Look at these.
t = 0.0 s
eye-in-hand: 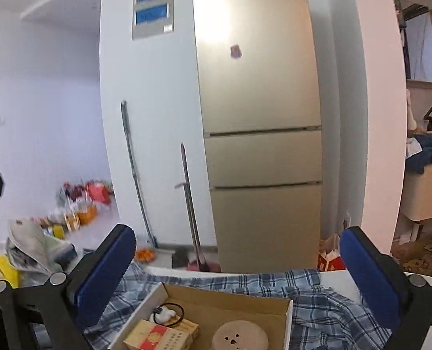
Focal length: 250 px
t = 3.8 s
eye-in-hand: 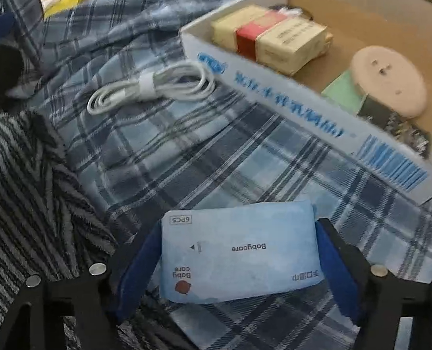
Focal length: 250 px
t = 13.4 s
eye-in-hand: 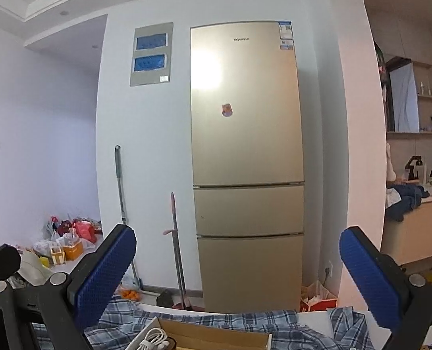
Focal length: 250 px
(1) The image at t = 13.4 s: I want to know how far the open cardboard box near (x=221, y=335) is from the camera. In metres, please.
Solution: Its depth is about 0.41 m.
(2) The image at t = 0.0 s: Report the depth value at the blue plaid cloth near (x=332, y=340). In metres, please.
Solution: Close to 0.28 m.
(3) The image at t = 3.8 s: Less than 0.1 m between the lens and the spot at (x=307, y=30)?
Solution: no
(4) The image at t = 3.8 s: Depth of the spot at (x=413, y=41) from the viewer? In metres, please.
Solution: I'd say 0.18 m.
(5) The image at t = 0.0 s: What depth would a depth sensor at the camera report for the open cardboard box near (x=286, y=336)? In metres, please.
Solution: About 0.28 m.
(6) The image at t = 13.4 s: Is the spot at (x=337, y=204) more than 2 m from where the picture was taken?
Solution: no
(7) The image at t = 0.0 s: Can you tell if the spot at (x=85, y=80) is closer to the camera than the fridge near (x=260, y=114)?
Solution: no
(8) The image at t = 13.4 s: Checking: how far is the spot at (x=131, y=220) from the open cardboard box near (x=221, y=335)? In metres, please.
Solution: I'd say 1.54 m.
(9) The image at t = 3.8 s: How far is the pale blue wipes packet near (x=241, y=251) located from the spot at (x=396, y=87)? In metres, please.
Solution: Estimated: 0.19 m.
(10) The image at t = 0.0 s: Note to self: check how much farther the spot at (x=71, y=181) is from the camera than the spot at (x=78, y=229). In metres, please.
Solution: That's about 0.56 m.
